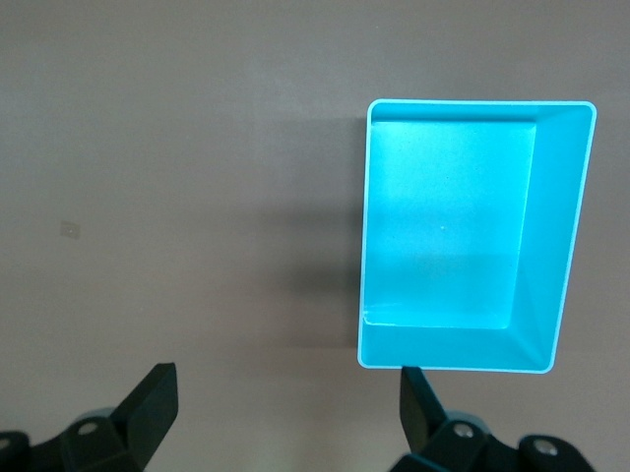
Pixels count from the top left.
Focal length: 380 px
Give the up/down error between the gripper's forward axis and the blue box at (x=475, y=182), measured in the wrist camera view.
0.093 m up

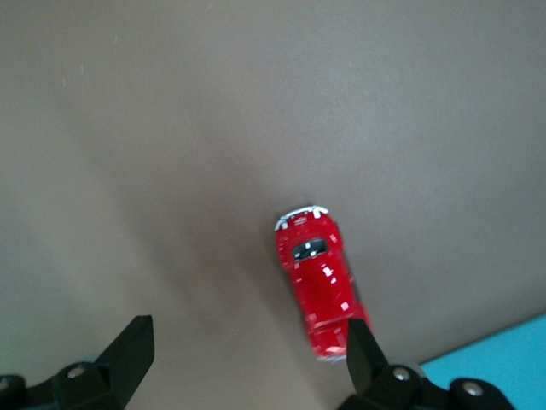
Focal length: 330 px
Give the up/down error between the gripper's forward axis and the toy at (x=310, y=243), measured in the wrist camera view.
0.029 m up

